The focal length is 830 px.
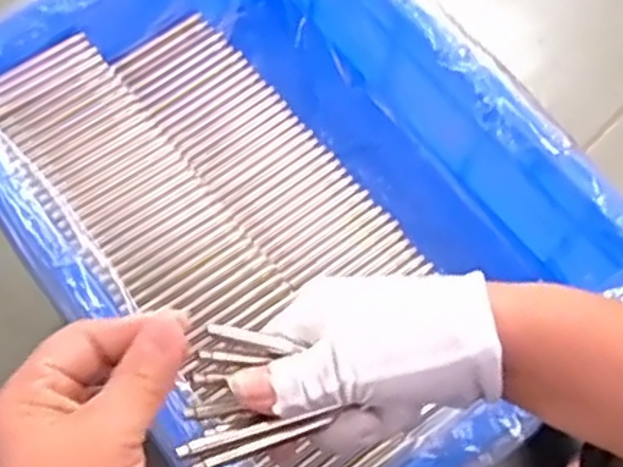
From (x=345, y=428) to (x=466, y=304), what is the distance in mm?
77

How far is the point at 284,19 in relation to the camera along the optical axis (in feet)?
2.23

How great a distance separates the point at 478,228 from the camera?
2.037ft

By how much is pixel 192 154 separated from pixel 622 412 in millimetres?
360

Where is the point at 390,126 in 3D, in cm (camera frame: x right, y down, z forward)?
(6.1, -8.4, 64.8)

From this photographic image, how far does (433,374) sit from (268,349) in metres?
0.07

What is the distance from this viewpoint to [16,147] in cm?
53.2

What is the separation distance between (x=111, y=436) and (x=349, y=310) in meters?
0.11

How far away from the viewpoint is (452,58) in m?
0.55

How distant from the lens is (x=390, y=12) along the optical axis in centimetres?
57.7

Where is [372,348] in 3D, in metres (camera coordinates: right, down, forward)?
(0.025, 0.048, 0.342)

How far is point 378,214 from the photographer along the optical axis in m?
0.59

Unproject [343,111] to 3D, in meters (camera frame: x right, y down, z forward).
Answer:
(0.026, -0.097, 0.662)

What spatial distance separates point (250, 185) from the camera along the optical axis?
602mm

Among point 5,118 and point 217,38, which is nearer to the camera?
point 5,118

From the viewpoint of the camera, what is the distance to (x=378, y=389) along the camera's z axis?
1.123 feet

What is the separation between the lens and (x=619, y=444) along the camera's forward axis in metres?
0.36

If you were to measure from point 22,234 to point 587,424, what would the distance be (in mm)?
327

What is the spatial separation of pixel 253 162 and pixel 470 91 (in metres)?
0.16
